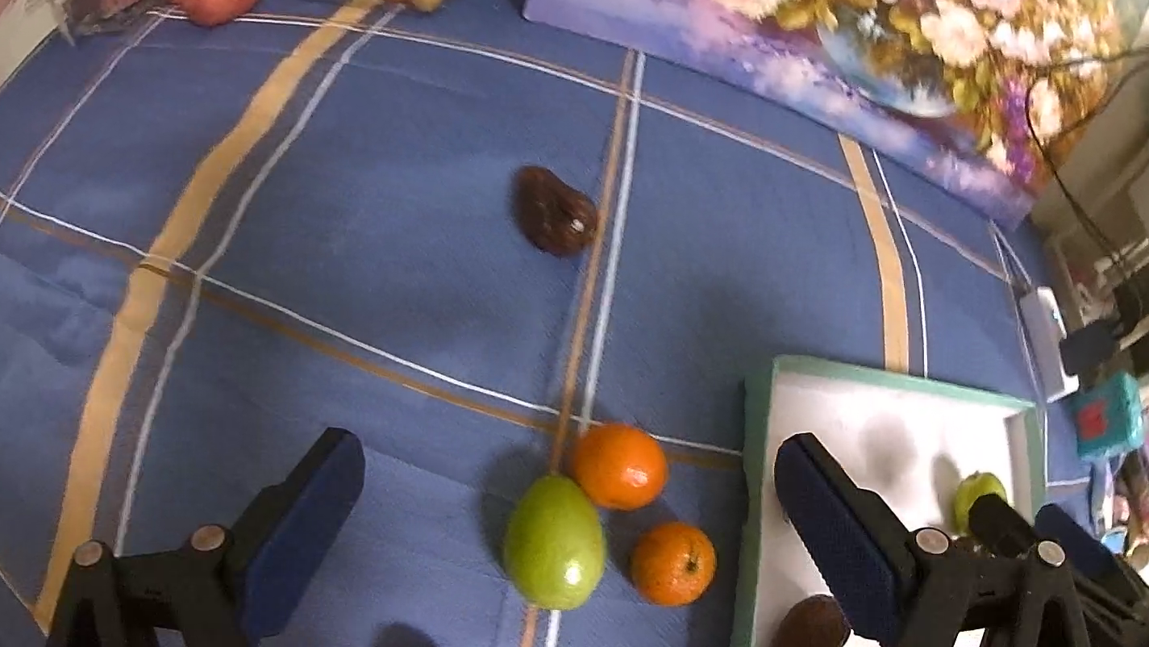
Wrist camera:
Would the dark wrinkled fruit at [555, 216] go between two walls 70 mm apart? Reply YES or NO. YES
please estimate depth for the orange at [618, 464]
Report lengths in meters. 0.173 m
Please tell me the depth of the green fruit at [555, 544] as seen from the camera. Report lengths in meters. 0.155 m
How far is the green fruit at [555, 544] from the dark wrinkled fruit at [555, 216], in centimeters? 14.3 cm
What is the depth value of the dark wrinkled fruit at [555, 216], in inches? 9.1 in
